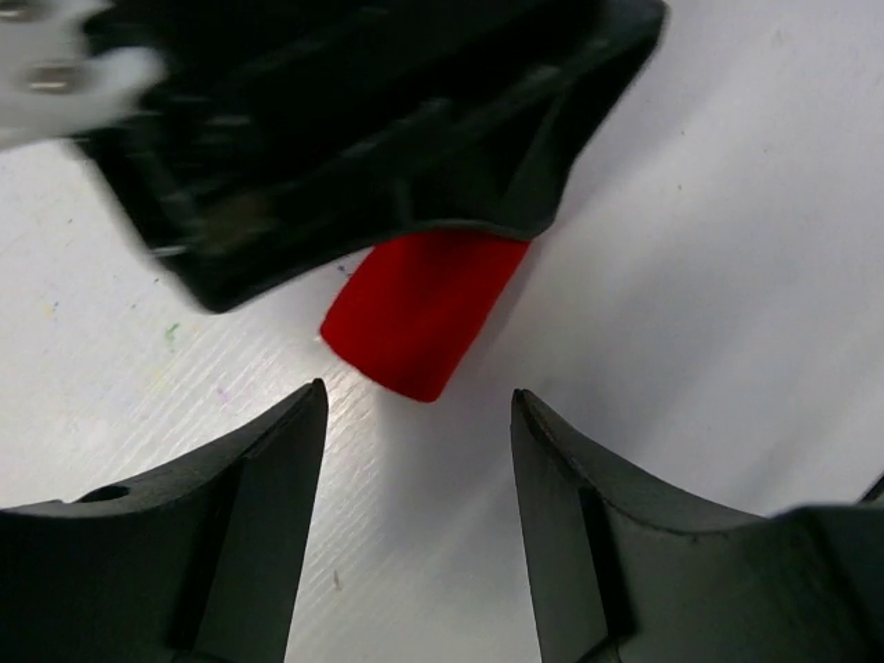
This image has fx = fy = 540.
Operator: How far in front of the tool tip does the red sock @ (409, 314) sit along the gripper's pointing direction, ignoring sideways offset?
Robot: roughly 2.3 cm
